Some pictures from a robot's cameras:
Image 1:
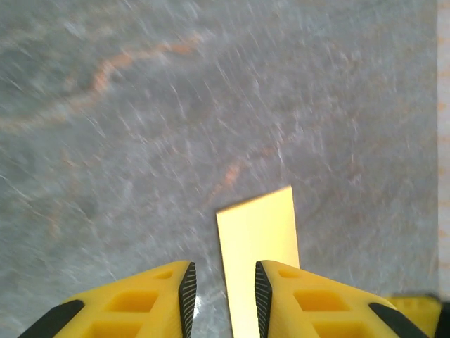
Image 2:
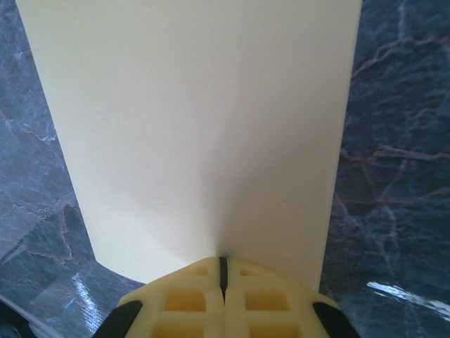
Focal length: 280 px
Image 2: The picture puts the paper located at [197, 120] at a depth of 2.8 inches.
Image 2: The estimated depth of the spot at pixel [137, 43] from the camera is 2.7 inches.
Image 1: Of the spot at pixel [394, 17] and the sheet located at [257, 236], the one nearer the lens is the sheet located at [257, 236].
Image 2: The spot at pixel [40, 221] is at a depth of 5.9 inches.
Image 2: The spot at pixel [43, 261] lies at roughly 7.0 inches from the camera.
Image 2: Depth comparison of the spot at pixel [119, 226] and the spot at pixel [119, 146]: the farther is the spot at pixel [119, 226].
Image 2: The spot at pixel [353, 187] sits 2.4 inches from the camera.
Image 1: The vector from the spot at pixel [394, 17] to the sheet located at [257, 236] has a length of 16.2 inches.
